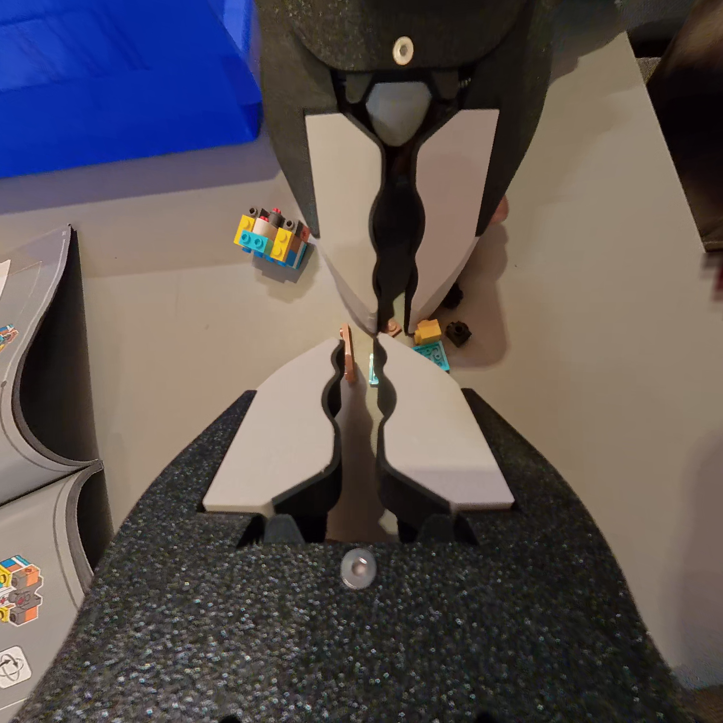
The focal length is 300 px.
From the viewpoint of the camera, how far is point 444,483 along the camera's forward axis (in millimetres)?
67

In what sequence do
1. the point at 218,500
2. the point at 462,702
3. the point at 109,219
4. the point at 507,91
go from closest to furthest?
1. the point at 462,702
2. the point at 218,500
3. the point at 507,91
4. the point at 109,219

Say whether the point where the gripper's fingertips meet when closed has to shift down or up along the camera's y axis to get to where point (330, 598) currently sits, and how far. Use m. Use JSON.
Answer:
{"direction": "down", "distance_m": 0.045}

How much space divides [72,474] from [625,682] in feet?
0.724

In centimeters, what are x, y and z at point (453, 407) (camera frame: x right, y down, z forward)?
(2.7, 1.3, 8.8)

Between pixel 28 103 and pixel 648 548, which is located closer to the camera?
pixel 648 548

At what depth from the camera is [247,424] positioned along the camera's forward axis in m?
0.083

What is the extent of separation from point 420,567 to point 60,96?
0.283 metres

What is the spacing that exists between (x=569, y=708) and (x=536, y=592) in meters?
0.012

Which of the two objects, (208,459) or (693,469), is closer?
(208,459)

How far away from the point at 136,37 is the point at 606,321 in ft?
0.878

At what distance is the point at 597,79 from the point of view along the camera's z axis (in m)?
0.186

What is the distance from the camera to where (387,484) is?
0.238 feet

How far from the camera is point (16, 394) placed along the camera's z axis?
142 mm

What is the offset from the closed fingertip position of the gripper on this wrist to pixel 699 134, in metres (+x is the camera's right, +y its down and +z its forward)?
(0.190, -0.118, 0.026)

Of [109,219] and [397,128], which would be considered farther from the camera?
[109,219]

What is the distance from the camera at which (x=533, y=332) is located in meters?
0.156

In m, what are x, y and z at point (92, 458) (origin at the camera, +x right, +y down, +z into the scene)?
(-0.150, 0.054, 0.169)

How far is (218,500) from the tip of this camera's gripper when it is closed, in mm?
94

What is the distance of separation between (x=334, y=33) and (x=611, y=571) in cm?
14.8

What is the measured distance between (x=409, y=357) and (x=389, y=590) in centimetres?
7.5

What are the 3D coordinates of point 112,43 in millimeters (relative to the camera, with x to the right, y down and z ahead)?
(-120, -154, 147)

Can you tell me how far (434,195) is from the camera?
0.381 feet

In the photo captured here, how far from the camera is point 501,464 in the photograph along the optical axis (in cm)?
7.2

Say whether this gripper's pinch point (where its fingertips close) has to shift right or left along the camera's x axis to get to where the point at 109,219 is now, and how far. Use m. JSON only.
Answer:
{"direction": "left", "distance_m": 0.173}

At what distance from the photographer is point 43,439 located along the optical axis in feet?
0.575

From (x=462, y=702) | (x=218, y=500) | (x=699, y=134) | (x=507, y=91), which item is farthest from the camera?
(x=699, y=134)
